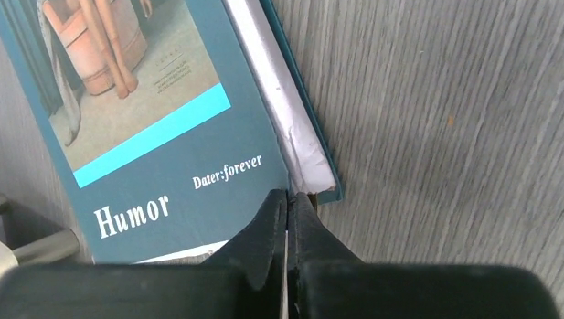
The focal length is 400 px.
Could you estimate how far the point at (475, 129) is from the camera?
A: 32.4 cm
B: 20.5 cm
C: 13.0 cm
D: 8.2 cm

C

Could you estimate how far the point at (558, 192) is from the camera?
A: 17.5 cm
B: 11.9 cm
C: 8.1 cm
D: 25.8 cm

B

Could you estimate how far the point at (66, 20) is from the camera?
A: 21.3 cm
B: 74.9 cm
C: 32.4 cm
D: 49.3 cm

A

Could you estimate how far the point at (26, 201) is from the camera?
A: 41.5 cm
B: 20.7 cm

A

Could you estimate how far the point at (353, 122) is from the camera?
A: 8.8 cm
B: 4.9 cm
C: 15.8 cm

C

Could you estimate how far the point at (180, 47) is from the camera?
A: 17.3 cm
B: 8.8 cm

A

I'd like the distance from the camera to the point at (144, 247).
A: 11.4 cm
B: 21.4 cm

B

